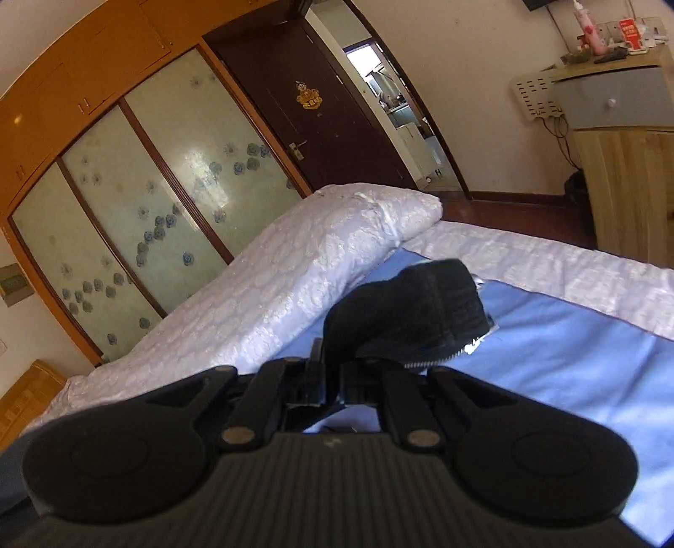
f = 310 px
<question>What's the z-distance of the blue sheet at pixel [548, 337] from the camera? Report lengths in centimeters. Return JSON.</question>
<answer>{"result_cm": 34.1}</answer>
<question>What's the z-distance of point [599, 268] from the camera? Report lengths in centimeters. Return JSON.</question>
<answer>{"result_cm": 35.2}</answer>
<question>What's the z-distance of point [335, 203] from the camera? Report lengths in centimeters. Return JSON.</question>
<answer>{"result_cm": 94.3}</answer>
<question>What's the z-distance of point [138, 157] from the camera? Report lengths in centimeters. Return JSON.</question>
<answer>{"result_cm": 161.7}</answer>
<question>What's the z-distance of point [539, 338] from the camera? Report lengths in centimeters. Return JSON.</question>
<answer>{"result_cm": 35.0}</answer>
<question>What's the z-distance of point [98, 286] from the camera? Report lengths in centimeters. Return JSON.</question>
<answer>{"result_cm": 169.4}</answer>
